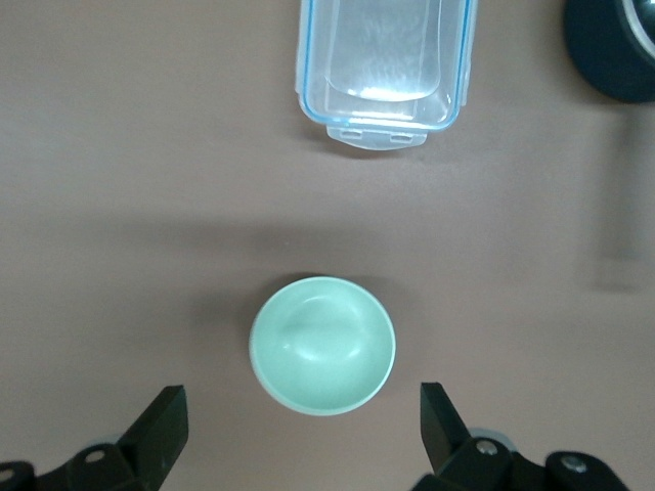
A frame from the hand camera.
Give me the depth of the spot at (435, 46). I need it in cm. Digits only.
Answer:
32.6
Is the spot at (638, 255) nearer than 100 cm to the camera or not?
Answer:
Yep.
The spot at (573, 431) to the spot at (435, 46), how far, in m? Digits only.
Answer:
0.418
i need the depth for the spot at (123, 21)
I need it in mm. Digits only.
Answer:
379
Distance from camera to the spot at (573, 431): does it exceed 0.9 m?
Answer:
Nope.
